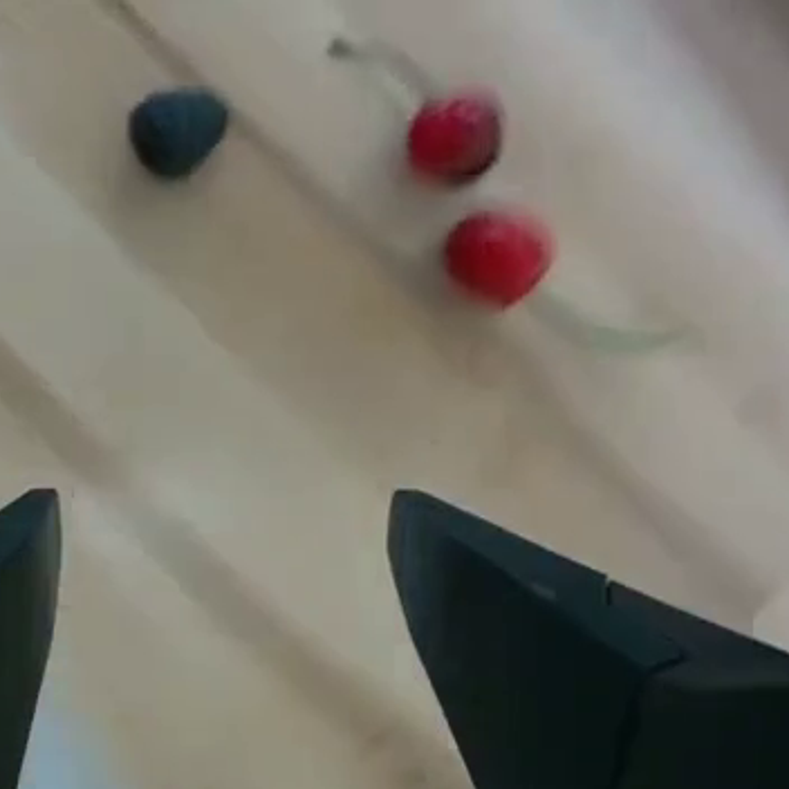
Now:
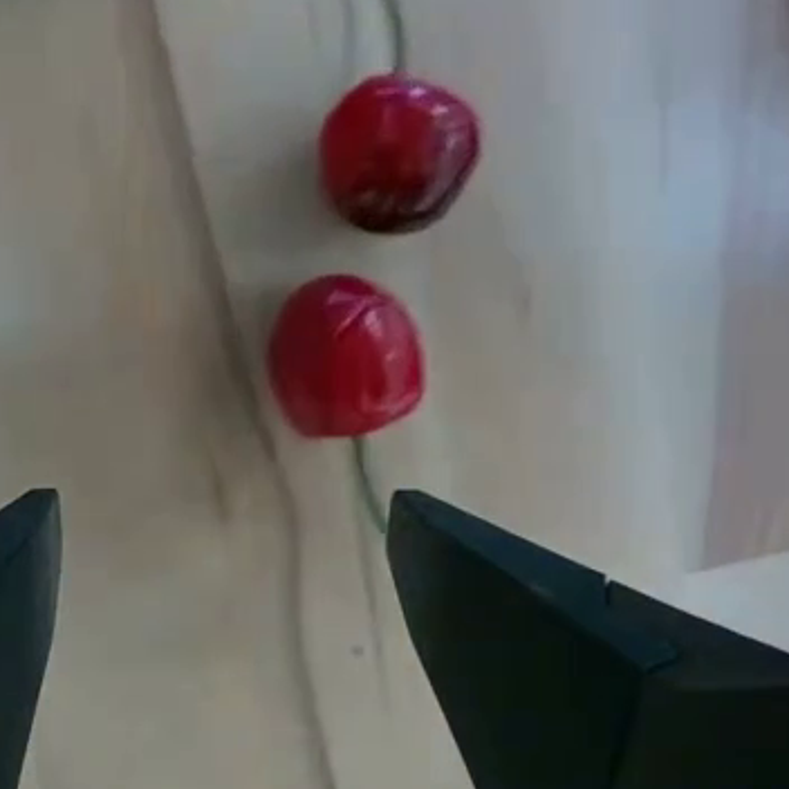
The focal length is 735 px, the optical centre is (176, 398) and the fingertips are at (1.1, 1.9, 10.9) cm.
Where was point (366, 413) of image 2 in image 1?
[525, 279]
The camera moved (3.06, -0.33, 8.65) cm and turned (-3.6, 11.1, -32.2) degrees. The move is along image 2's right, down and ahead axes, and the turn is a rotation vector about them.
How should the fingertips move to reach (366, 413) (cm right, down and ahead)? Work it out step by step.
In image 1: (525, 279)
Lens distortion: small, but the parallax is too slight for a reliable depth
Estimated depth ≈ 11.2 cm
Right of the camera = (x − centre x) × depth ÷ focal length = (366 − 176) × 11.2 ÷ 735 = 2.9 cm
Down from the camera = (y − centre y) × depth ÷ focal length = (413 − 398) × 11.2 ÷ 735 = 0.2 cm
From the fingertips = (right, down, depth) − fingertips = (2.9, 0.2, 11.2) − (1.1, 1.9, 10.9) = (1.8, -1.7, 0.3) cm
Would closing now pinch that exact spot? maybe
